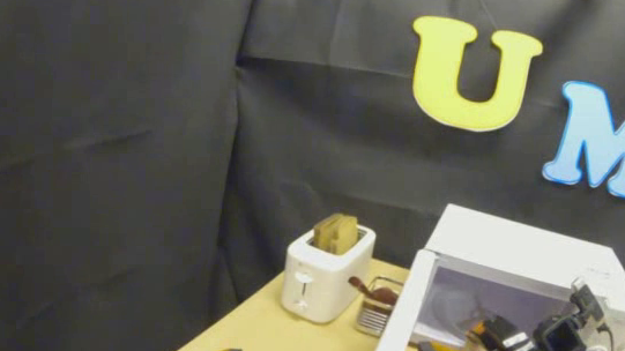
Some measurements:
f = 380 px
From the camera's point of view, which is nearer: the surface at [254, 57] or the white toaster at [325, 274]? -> white toaster at [325, 274]
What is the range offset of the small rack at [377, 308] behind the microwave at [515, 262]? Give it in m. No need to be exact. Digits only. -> 0.13
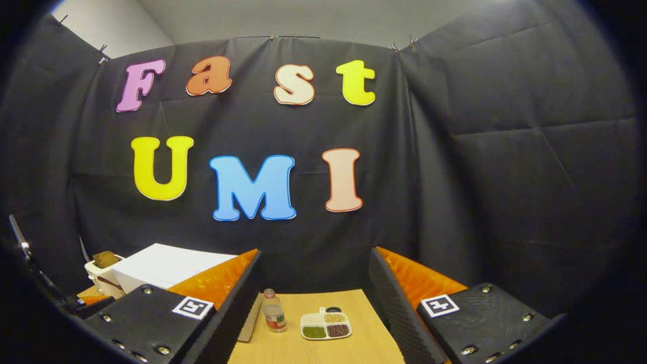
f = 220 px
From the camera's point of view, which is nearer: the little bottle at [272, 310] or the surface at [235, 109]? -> little bottle at [272, 310]
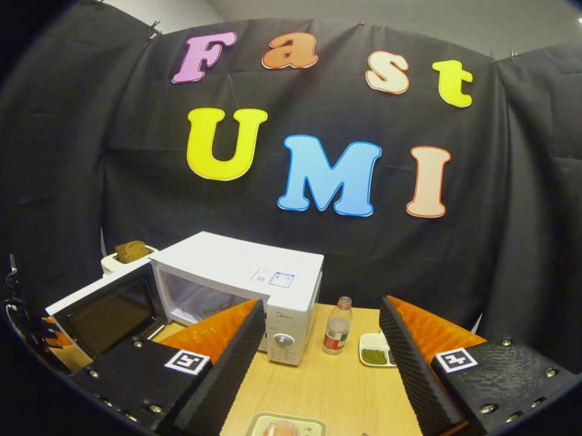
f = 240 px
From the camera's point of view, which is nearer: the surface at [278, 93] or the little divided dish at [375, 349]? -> little divided dish at [375, 349]
